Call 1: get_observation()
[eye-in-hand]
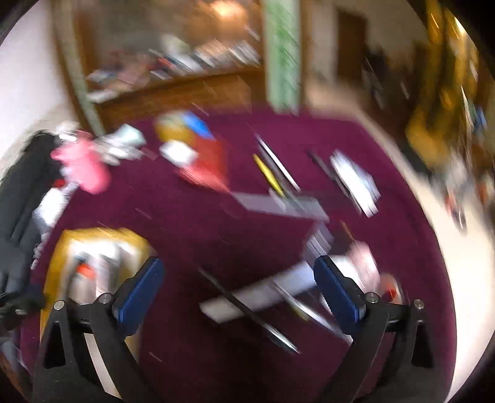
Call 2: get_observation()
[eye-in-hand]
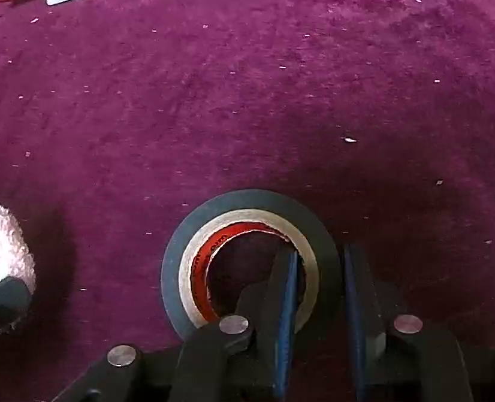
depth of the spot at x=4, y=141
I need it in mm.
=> 249
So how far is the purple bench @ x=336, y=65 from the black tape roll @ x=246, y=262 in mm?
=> 109
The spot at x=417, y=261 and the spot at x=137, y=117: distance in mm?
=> 167
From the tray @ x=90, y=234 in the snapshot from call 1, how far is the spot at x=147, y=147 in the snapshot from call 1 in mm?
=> 291
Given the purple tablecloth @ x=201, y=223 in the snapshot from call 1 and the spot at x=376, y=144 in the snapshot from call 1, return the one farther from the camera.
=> spot at x=376, y=144 in the snapshot from call 1
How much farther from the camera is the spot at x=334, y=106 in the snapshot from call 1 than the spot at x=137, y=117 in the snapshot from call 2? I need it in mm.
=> 1938
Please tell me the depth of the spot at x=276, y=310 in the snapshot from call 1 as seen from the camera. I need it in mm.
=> 201
